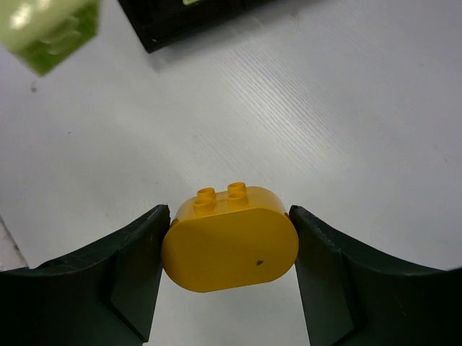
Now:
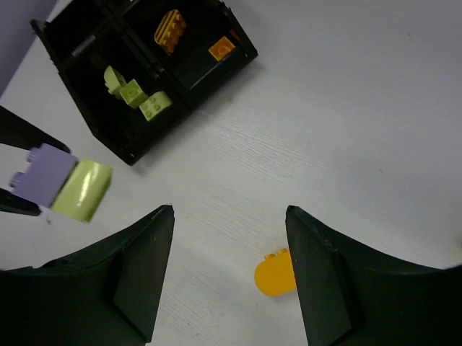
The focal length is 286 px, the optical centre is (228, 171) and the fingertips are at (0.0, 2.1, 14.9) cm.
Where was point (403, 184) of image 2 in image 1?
out of view
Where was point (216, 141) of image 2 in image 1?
[259, 59]
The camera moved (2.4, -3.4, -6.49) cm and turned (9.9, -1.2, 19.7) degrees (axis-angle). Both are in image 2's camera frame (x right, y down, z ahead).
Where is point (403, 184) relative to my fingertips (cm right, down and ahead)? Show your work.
In image 1: out of view, so can't triangulate
Depth by eye: about 31.8 cm
Right of the camera: about 19.7 cm
Down from the camera: about 1.5 cm
Offset = (right, down, depth) - fingertips = (19.7, 1.5, 31.8) - (0.0, 2.1, 14.9) = (19.7, -0.6, 16.9) cm
Between the fingers? no
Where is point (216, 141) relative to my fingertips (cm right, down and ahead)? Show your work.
In image 1: (259, 59)
Lens distortion: small
Without the rotation = (259, 59) rotated by (-9.9, 1.2, -19.7) degrees = (234, 107)
Shift in y = 107 - 141 = -34 px
Pixels from centre = 107 - 171 = -64 px
Depth = (focal length * move down - pixels from centre * move ahead) / shift = (286 * (-3.4) - (-64) * (-6.49)) / (-34) = (-972.4 - 415.36) / (-34) = -1387.76 / (-34) = 40.8 cm
Right of the camera = (x - centre x) * depth / focal length = (216 - 228) * 40.8 / 286 = -1.7 cm
Down from the camera = (y - centre y) * depth / focal length = (141 - 171) * 40.8 / 286 = -4.3 cm
Offset = (right, down, depth) - fingertips = (-1.7, -4.3, 40.8) - (0.0, 2.1, 14.9) = (-1.7, -6.4, 25.9) cm
Between the fingers? no
